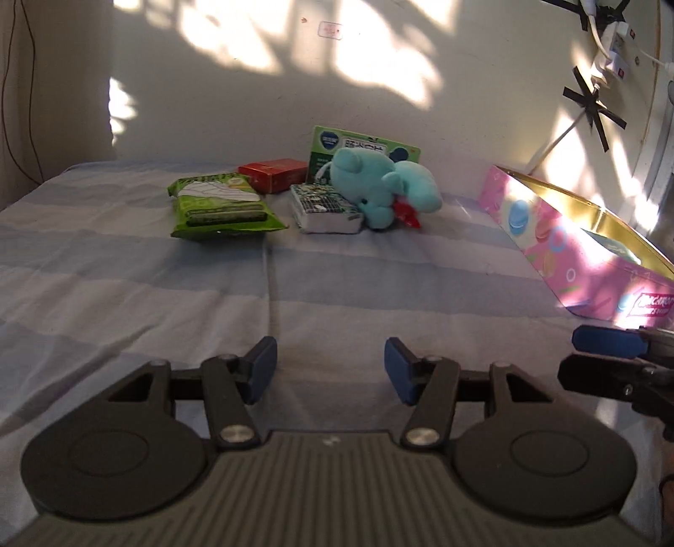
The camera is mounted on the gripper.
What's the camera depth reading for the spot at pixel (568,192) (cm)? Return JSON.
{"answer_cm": 45.6}
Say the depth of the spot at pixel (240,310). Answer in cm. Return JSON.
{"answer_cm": 18.7}
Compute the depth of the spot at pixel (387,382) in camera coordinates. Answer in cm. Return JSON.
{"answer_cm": 16.0}
